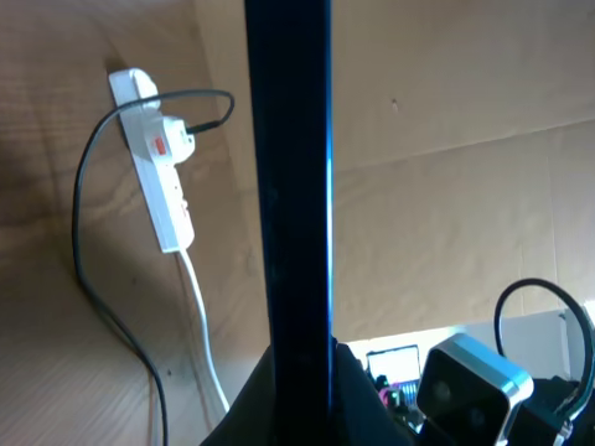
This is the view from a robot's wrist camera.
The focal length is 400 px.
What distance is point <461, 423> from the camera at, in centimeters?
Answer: 18
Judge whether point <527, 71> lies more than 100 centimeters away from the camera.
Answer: no
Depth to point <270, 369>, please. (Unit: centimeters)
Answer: 8
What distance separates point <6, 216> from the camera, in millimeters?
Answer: 271
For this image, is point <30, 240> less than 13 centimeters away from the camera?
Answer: no
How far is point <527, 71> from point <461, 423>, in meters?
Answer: 0.82
